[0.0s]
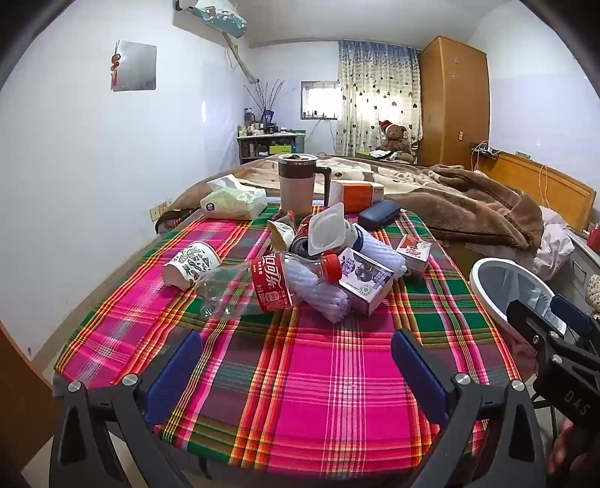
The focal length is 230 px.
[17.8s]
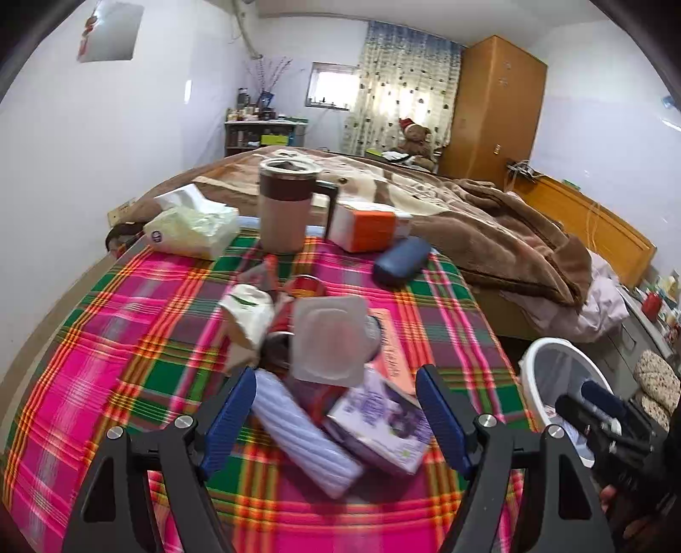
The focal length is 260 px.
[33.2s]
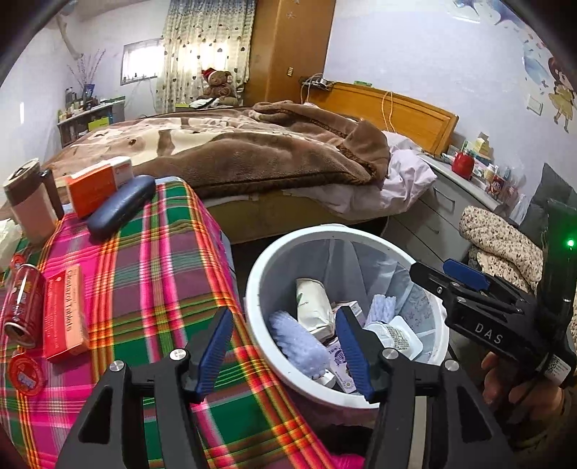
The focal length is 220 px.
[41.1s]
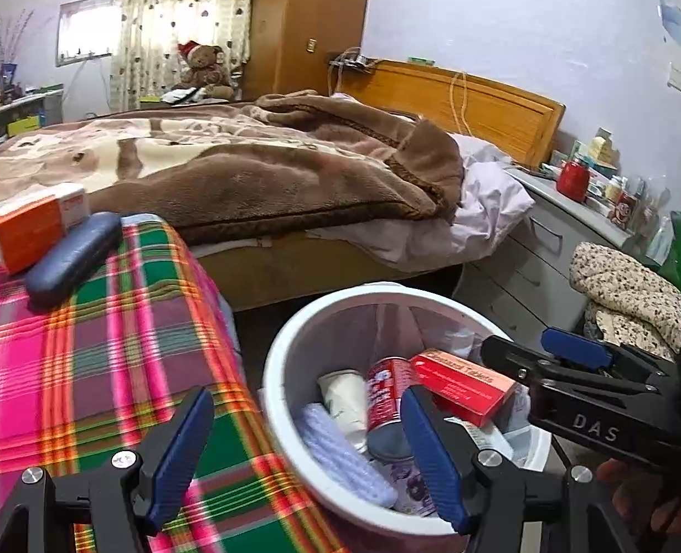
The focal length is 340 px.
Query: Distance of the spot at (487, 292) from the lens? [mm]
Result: About 911 mm.
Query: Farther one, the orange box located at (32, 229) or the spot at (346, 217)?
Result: The spot at (346, 217).
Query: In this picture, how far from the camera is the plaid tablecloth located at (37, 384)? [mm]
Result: About 171 mm.
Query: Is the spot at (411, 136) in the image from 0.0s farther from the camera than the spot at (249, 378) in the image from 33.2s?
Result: Yep.
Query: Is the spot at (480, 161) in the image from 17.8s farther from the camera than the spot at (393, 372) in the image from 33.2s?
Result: Yep.
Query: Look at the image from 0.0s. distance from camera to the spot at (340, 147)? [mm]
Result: About 2548 mm.
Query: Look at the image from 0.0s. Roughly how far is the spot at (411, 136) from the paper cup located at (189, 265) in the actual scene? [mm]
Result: About 2882 mm.
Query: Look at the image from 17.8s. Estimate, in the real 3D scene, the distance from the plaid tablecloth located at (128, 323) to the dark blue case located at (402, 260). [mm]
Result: About 385 mm.
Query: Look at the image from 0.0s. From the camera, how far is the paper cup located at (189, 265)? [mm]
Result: About 303 mm.
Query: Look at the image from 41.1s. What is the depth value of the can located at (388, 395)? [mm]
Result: About 252 mm.
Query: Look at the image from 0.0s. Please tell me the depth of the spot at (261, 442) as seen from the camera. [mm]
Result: About 138 mm.
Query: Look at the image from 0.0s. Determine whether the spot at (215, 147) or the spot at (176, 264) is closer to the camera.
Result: The spot at (176, 264).
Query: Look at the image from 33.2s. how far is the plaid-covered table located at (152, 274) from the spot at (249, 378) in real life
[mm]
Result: About 150 mm.
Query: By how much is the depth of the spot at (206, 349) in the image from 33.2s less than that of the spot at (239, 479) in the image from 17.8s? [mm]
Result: 67 mm.
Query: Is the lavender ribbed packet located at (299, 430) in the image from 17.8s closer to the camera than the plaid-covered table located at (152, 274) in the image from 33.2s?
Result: Yep.
